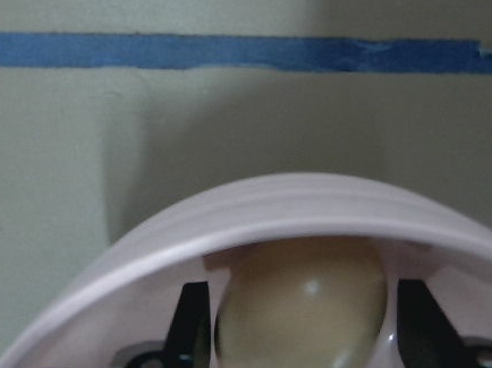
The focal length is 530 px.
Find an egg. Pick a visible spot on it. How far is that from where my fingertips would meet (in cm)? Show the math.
Where the fingertips would meet: pixel (302, 311), depth ≈ 16.0 cm
Egg: pixel (305, 299), depth ≈ 13.0 cm
Ahead = object depth − fingertip depth = 13.0 − 16.0 = -3.0 cm
Right of the fingertips ≈ -0.2 cm
Down from the fingertips ≈ -1.4 cm
Straight-line distance = √(ahead² + right² + down²) = √((-3.0)² + (-0.2)² + (-1.4)²) = 3.3 cm
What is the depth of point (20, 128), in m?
0.155
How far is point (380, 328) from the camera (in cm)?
13.6
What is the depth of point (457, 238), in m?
0.130
